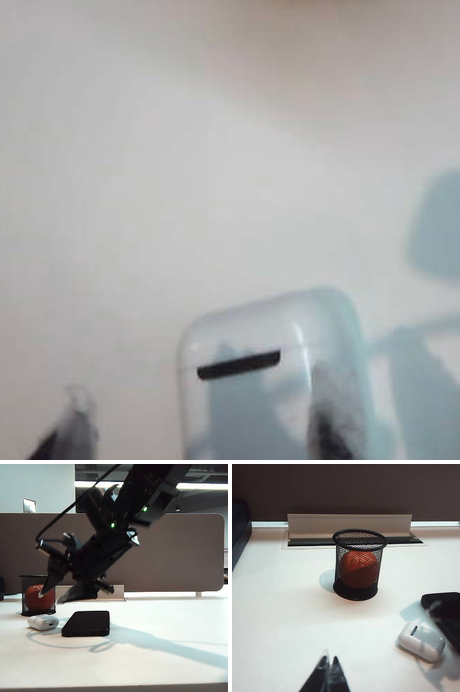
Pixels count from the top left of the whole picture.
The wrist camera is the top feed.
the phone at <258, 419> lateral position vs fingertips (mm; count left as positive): -9
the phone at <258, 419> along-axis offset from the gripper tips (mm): 24
